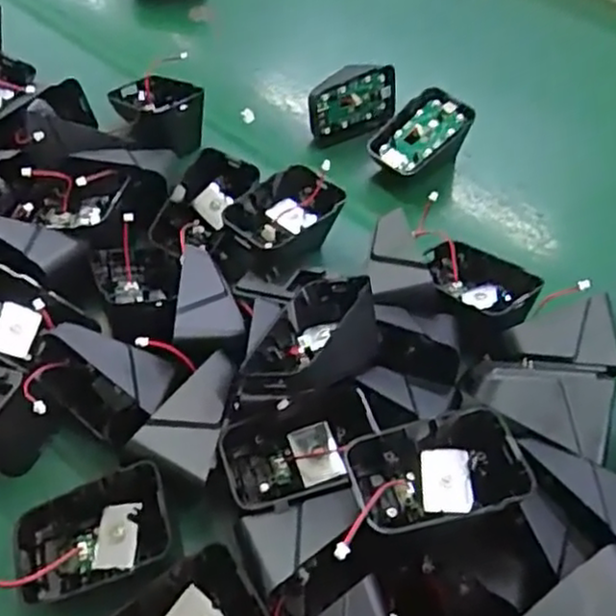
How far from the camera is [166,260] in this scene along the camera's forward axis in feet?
1.332

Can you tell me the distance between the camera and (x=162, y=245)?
0.413 metres

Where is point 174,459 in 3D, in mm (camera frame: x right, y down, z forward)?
(-59, 67, 311)

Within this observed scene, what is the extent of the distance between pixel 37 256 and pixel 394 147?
246 mm

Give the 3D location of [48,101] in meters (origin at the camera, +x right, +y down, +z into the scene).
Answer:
(-0.170, -0.135, 0.457)

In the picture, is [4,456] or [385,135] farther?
[385,135]

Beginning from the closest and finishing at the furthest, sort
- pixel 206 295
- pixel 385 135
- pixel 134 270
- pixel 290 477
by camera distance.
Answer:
pixel 290 477, pixel 206 295, pixel 134 270, pixel 385 135

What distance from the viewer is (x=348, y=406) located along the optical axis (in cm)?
33.4

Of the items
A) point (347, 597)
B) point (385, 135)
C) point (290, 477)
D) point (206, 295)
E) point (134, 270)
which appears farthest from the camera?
point (385, 135)

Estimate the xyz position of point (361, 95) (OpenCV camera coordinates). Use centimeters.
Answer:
(3.9, -15.3, 50.4)

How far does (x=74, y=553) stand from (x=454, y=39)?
67.2 centimetres

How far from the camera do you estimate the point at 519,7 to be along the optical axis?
2.356 feet

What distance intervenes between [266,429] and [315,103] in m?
0.257

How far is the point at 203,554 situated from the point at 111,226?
0.652 ft

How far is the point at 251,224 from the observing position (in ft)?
1.318

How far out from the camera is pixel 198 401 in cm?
32.5

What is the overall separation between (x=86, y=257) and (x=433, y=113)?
0.836 ft

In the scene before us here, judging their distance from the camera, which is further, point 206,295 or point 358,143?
point 358,143

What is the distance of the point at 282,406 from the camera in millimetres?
322

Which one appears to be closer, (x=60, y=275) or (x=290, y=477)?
(x=290, y=477)

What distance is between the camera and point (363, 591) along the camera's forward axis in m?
0.270

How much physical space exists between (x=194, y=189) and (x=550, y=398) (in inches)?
9.40

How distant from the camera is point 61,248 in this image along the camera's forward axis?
1.254ft
